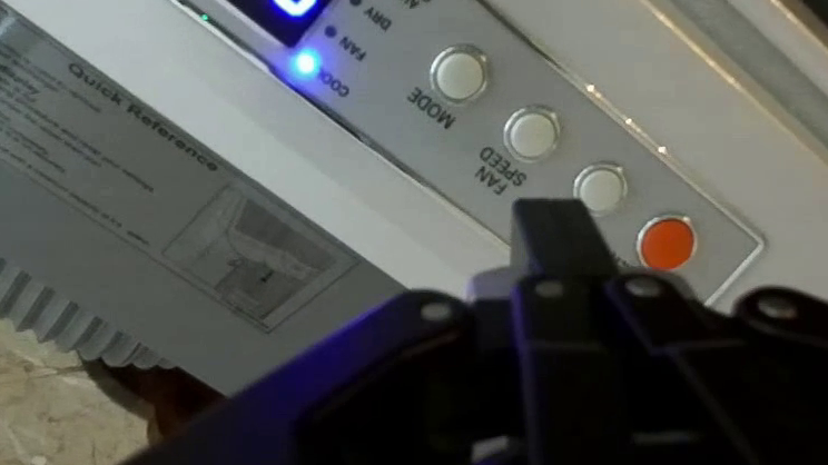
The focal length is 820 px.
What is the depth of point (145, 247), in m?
0.269
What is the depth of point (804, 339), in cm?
11.3
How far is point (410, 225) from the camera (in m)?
0.220
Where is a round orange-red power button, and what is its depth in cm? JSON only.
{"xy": [667, 238], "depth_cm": 22.7}
